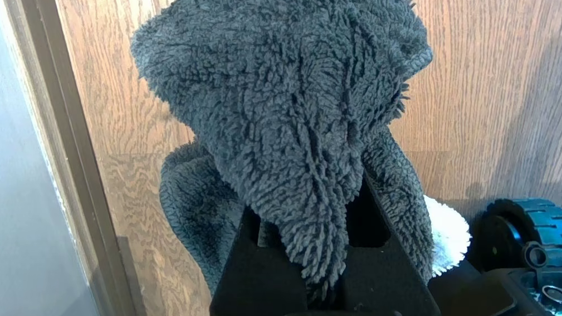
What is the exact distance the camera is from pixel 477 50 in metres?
0.460

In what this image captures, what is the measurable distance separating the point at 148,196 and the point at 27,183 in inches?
6.66

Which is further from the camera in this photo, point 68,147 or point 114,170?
point 114,170

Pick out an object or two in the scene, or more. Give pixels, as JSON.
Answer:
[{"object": "cloth", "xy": [284, 95]}]

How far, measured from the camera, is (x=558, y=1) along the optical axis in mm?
435

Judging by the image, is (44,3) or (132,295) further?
(132,295)

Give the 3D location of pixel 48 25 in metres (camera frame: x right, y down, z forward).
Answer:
(-0.263, -0.149, 0.402)

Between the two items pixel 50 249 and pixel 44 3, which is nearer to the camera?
pixel 44 3

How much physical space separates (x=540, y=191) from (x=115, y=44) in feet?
2.072

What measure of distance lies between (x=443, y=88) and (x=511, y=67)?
86 millimetres

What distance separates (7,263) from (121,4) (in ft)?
1.013

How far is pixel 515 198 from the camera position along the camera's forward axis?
55.7cm

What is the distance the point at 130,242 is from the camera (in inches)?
22.69

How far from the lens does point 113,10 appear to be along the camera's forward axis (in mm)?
423

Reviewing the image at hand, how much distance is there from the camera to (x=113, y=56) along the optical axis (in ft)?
1.466

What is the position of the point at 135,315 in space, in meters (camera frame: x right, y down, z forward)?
(-0.260, 0.281, 0.643)

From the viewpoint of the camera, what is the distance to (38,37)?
388mm

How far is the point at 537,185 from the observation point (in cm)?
54.8
